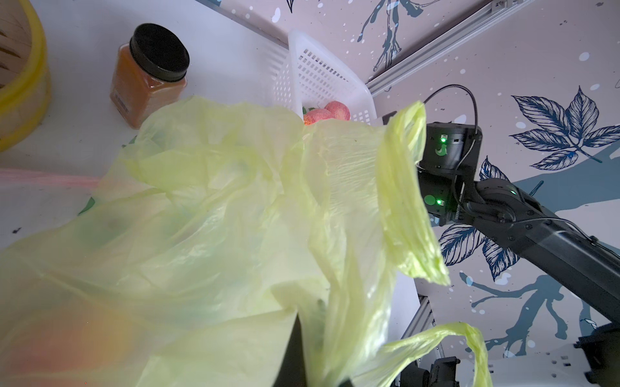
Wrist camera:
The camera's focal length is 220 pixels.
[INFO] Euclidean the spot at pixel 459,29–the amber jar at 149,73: 31.3 in
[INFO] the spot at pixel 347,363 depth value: 2.7 in
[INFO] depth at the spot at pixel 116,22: 10.3 in
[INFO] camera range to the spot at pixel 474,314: 26.4 in
